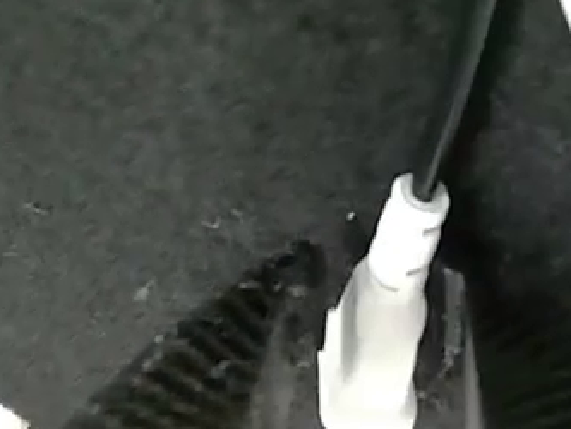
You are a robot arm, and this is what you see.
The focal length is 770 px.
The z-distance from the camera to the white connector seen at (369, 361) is 12 centimeters.
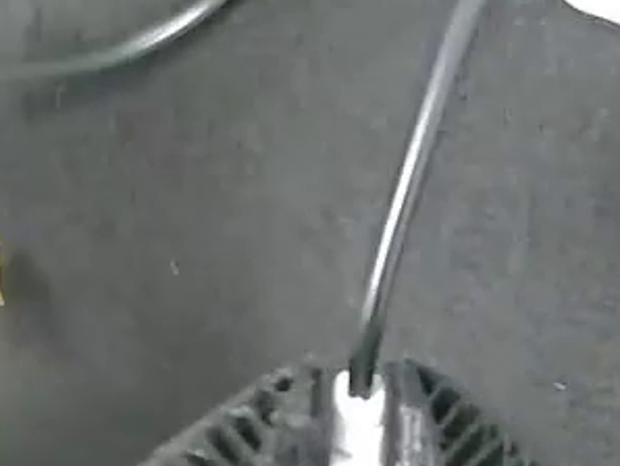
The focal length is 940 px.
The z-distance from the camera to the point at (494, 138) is 20 centimeters.
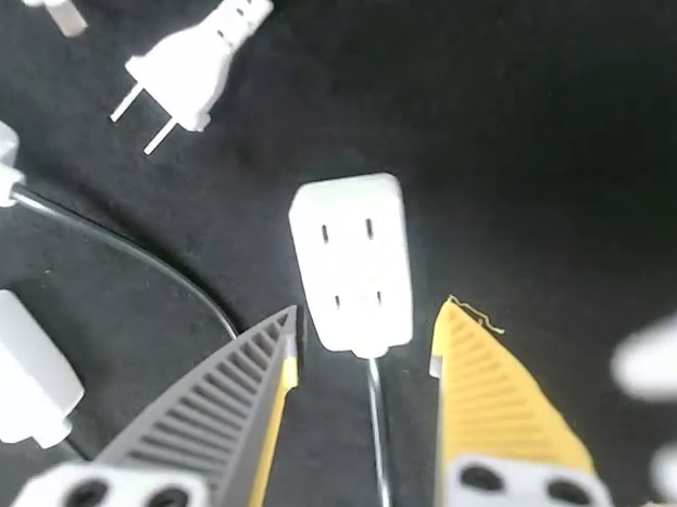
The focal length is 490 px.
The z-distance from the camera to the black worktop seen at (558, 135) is 14 centimeters.
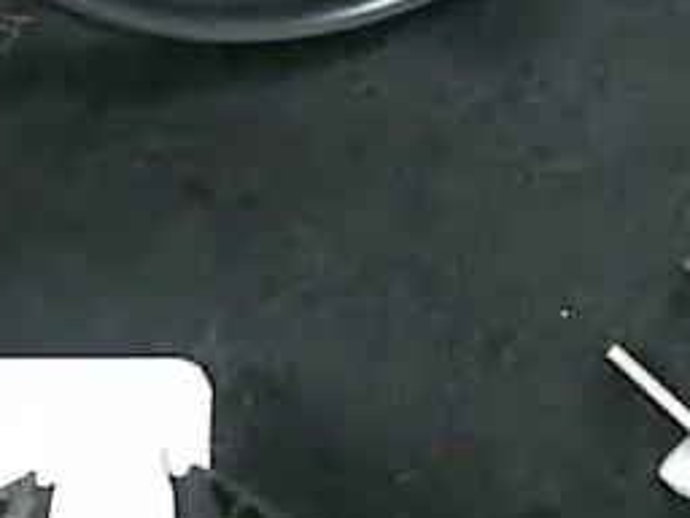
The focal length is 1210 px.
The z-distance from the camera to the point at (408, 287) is 16 centimeters.
